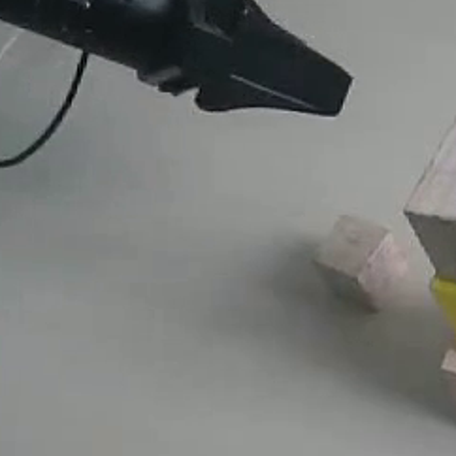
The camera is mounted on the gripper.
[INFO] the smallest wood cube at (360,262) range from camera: 23in
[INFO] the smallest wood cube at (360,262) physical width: 2in
